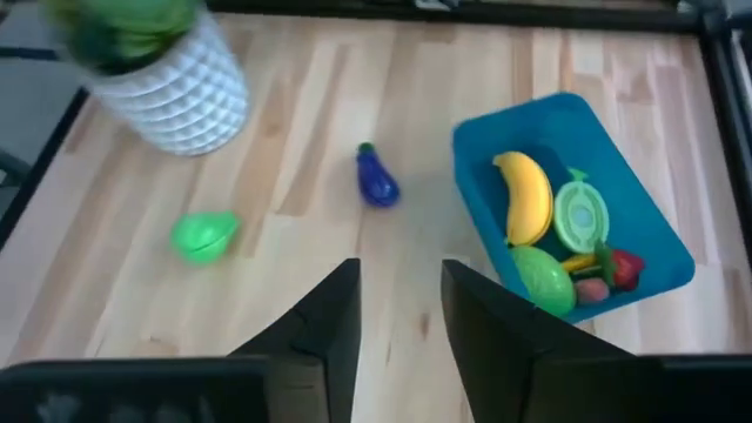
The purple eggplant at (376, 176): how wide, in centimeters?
3
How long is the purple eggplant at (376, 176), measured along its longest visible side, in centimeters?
6
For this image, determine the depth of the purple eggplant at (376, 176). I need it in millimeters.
367
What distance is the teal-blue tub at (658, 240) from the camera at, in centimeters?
30
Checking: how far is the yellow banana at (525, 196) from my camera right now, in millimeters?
346
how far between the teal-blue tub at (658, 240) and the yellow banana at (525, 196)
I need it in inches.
4
